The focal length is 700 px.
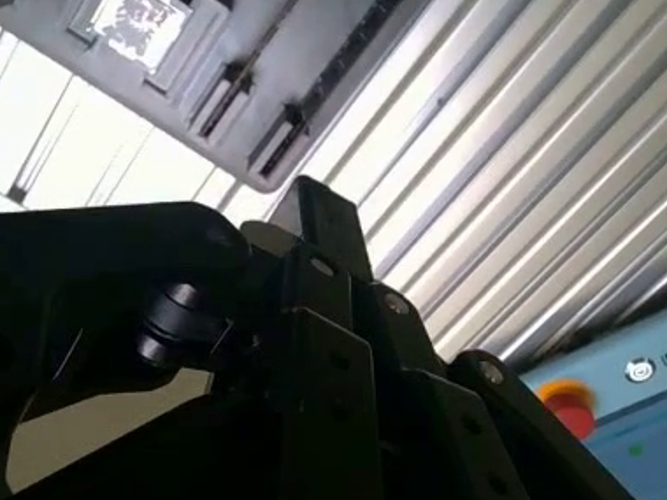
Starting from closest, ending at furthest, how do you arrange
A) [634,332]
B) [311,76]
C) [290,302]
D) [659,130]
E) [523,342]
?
[290,302], [311,76], [659,130], [634,332], [523,342]

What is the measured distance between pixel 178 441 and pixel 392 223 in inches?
12.76

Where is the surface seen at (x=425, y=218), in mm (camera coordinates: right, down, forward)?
(52, -18, 397)

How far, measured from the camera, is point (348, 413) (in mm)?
83

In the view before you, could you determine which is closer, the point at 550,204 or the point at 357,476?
the point at 357,476

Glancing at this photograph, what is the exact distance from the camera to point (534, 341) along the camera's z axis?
17.31 inches

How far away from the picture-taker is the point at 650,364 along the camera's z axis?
0.408 meters

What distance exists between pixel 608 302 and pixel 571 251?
0.147ft

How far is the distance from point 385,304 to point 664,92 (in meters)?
0.305

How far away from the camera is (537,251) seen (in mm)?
408

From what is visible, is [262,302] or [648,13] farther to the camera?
[648,13]

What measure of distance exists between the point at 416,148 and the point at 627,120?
0.364 feet

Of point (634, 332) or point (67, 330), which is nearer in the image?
point (67, 330)

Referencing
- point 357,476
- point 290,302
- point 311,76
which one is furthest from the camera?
point 311,76

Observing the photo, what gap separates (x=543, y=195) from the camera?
39.2 cm

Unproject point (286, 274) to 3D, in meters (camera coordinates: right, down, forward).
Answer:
(-0.008, 0.004, 0.113)

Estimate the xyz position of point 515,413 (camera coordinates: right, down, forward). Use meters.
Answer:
(0.027, 0.025, 0.107)

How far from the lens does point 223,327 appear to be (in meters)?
0.107

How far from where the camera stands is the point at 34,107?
35.4 centimetres

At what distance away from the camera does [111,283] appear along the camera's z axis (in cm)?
9.2

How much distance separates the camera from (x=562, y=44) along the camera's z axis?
35.2 centimetres

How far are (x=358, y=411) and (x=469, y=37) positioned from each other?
29.9cm

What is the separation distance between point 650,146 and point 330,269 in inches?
12.41
